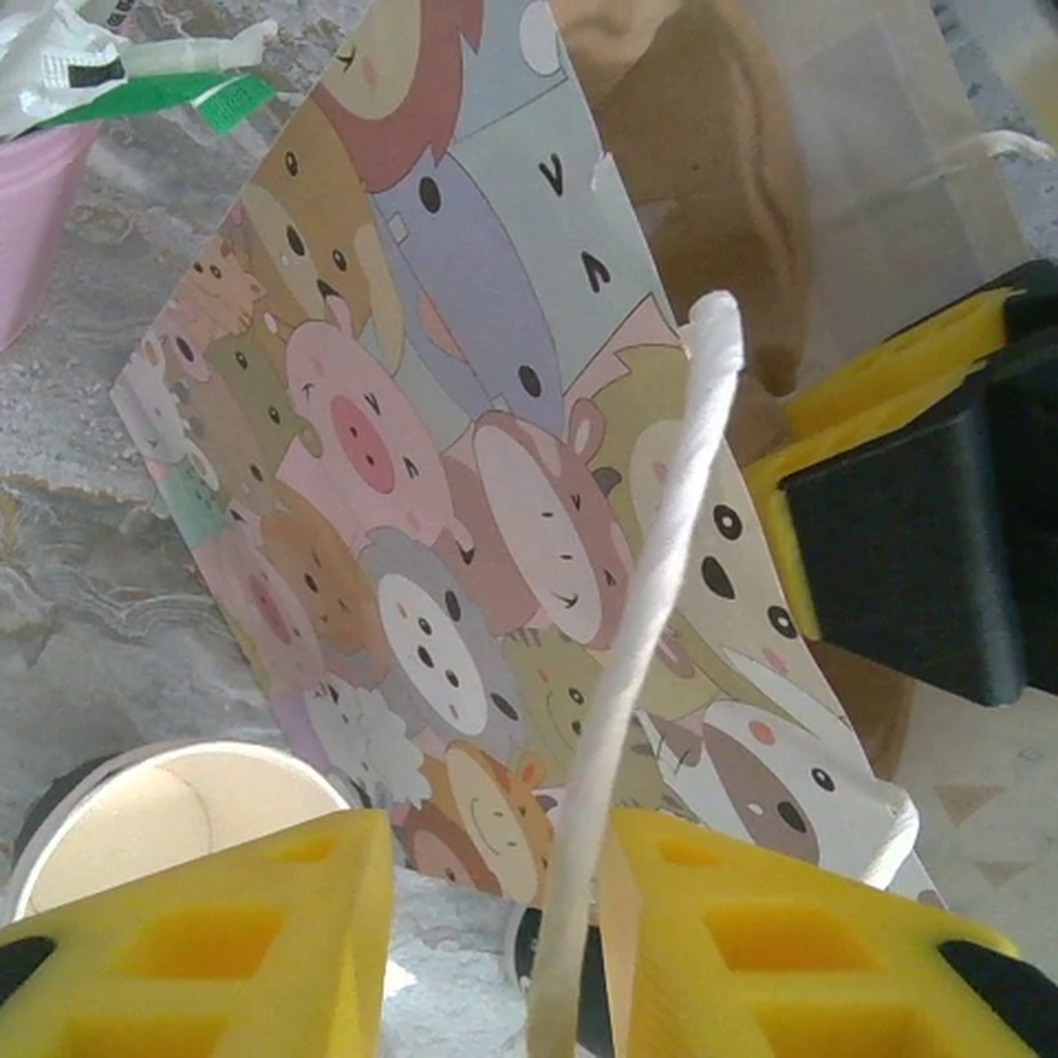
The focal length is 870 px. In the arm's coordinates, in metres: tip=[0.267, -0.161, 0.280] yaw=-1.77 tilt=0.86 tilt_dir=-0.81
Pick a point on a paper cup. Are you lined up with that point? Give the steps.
Paper cup: pixel (135, 814)
Where the gripper would land, going straight down: (87, 762)
Error right in the picture ≈ 0.014 m
Error up in the picture ≈ -0.018 m
Picture right, in the arm's axes = (cos(yaw), sin(yaw)) = (cos(-1.77), sin(-1.77)) = (-0.198, -0.980)
Picture up, in the arm's axes = (-sin(yaw), cos(yaw)) = (0.980, -0.198)
Move = error right × picture right + error up × picture up = 0.014 × (-0.198, -0.980) + (-0.018) × (0.980, -0.198) = (-0.020, -0.010) m
New position = tip + move = (0.267, -0.161) + (-0.020, -0.010) = (0.247, -0.171) m
Length of the move = √((-0.020)² + (-0.010)²) = 0.022 m
Lined up (within 0.02 m)? 0.022 ≥ 0.02, so no
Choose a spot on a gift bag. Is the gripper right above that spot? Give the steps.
Gift bag: pixel (400, 402)
Where the gripper would land, going straight down: (87, 762)
Error right in the picture ≈ 0.026 m
Error up in the picture ≈ 0.081 m
Picture right, in the arm's axes = (cos(yaw), sin(yaw)) = (cos(-1.77), sin(-1.77)) = (-0.198, -0.980)
Picture up, in the arm's axes = (-sin(yaw), cos(yaw)) = (0.980, -0.198)
Move = error right × picture right + error up × picture up = 0.026 × (-0.198, -0.980) + 0.081 × (0.980, -0.198) = (0.074, -0.042) m
New position = tip + move = (0.267, -0.161) + (0.074, -0.042) = (0.341, -0.203) m
Length of the move = √(0.074² + (-0.042)²) = 0.085 m
Lined up (within 0.02 m)? 0.085 ≥ 0.02, so no
